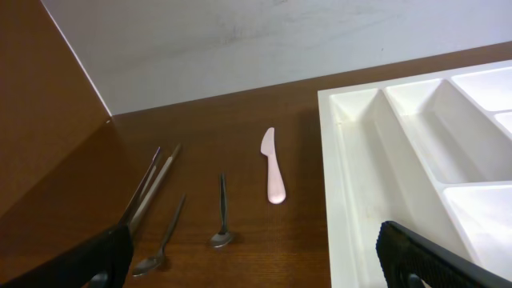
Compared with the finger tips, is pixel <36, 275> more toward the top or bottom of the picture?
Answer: bottom
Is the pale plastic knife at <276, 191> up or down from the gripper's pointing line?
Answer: down
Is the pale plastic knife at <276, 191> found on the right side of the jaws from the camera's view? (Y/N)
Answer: Y
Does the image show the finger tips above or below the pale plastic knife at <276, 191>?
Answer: below
